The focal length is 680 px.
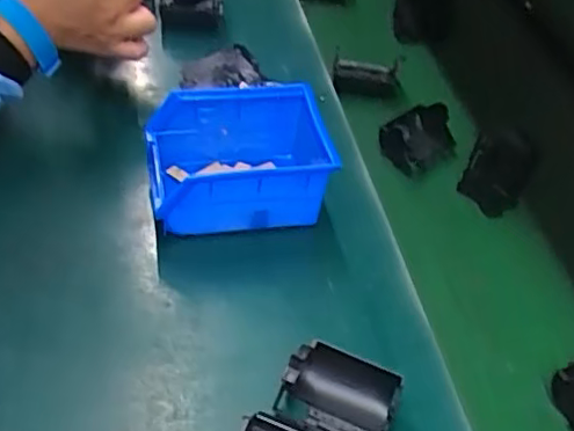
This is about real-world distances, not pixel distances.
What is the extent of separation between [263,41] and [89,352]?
547mm

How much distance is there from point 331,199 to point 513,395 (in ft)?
0.697

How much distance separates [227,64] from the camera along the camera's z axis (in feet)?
2.297

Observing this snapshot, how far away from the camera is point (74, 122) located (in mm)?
674

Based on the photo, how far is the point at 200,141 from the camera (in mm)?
596

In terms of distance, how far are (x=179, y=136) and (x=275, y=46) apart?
0.343m

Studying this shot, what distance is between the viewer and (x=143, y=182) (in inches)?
23.28

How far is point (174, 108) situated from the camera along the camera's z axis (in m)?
0.571

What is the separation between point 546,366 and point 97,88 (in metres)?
0.517

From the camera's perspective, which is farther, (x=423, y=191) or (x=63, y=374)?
(x=423, y=191)

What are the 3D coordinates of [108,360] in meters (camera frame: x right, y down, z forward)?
(-0.121, 0.099, 0.448)

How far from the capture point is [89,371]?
1.445ft

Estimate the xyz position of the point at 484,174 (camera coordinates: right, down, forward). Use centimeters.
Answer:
(17.4, -3.6, 61.4)

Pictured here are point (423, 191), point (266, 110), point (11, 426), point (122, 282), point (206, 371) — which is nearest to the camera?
point (11, 426)

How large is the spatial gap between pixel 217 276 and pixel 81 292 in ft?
0.336

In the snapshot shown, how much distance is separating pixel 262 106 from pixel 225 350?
215 millimetres

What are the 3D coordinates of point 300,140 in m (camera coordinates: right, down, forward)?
(0.012, -0.065, 0.601)

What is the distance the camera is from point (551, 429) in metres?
0.466

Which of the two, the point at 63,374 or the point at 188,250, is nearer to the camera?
the point at 63,374

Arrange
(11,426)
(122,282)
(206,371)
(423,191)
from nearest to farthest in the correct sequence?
(11,426), (206,371), (122,282), (423,191)

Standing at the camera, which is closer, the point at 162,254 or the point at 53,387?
the point at 53,387

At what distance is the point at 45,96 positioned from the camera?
688 mm

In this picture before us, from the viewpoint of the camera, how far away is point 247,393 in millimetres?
444
